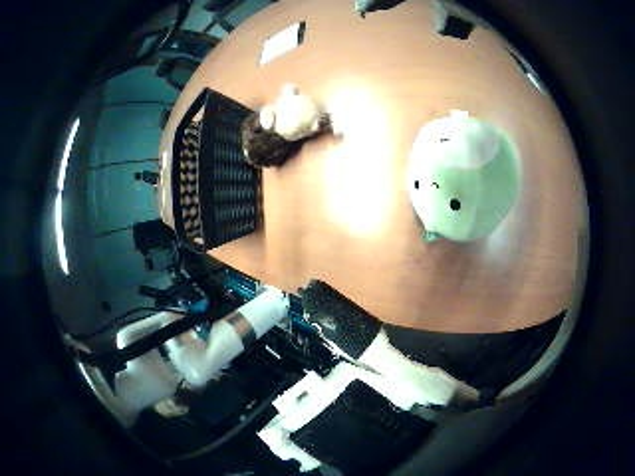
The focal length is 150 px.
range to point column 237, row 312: 0.32 m.
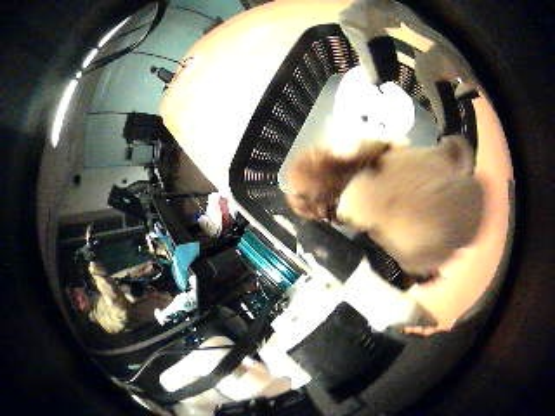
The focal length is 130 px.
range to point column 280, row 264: 0.37 m.
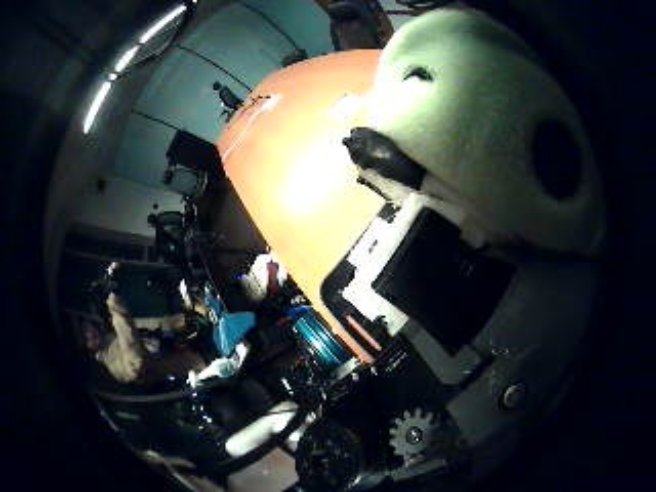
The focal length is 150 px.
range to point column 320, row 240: 0.51 m.
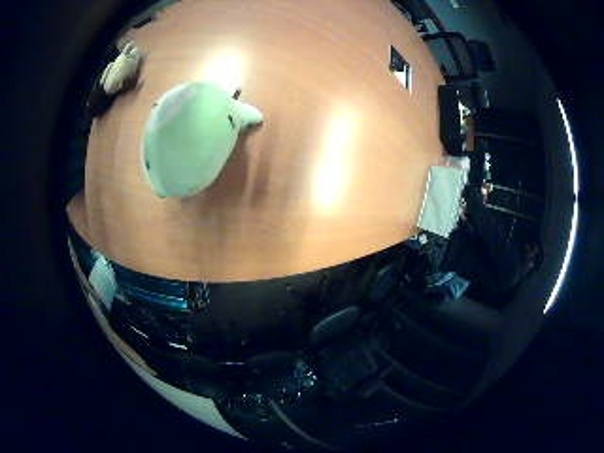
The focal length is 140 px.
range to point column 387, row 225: 0.47 m.
